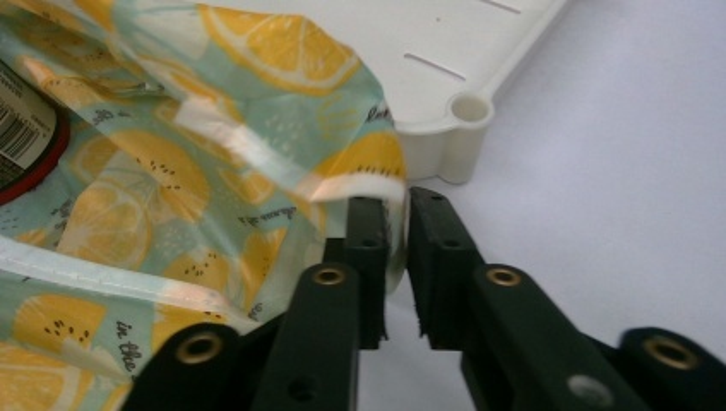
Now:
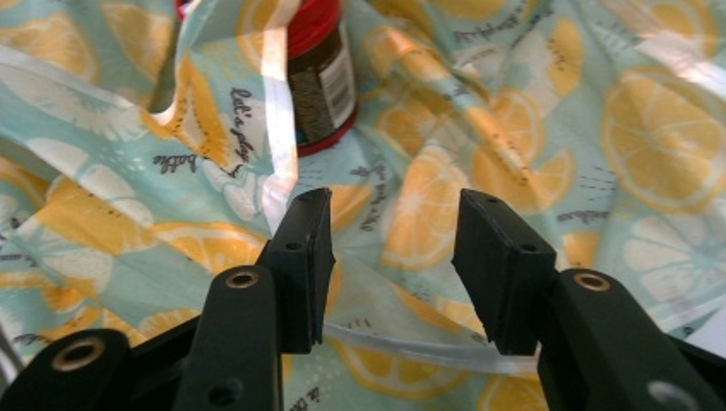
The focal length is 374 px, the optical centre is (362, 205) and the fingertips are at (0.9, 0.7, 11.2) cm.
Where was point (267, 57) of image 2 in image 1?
out of view
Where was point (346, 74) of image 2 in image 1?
[10, 109]
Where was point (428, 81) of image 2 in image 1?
[76, 109]
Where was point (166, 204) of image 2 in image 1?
out of view
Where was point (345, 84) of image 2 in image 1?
[11, 121]
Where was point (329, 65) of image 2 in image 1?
out of view
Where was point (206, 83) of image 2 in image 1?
out of view
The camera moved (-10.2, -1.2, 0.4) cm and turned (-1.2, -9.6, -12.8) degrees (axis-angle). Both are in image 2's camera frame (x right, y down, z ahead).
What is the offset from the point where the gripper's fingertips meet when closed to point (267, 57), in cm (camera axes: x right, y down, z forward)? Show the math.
In image 1: out of view, so can't triangulate
Estimated depth ≈ 13.0 cm
Right of the camera = (x − centre x) × depth / focal length = (267 − 362) × 13.0 / 374 = -3.3 cm
Down from the camera = (y − centre y) × depth / focal length = (57 − 205) × 13.0 / 374 = -5.1 cm
From the fingertips = (right, down, depth) − fingertips = (-3.3, -5.1, 13.0) − (0.9, 0.7, 11.2) = (-4.2, -5.8, 1.8) cm
Between the fingers? no
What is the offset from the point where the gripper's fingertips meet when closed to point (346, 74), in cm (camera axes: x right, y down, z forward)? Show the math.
In image 1: (10, 109)
Lens distortion: small
With the camera's turn undone = (10, 109) rotated by (1.2, 9.6, 12.8) degrees = (136, 52)
Disparity in x = 136 − 346 = -210 px
Pixels from centre = 136 − 362 = -226 px
Depth = (focal length × move right − pixels from centre × move ahead) / disparity = (374 × (-10.2) − (-226) × 0.4) / (-210) = (-3814.8 − (-90.4)) / (-210) = -3724.4 / (-210) = 17.7 cm
Right of the camera = (x − centre x) × depth / focal length = (346 − 362) × 17.7 / 374 = -0.8 cm
Down from the camera = (y − centre y) × depth / focal length = (74 − 205) × 17.7 / 374 = -6.2 cm
From the fingertips = (right, down, depth) − fingertips = (-0.8, -6.2, 17.7) − (0.9, 0.7, 11.2) = (-1.7, -6.9, 6.5) cm
Between the fingers? no
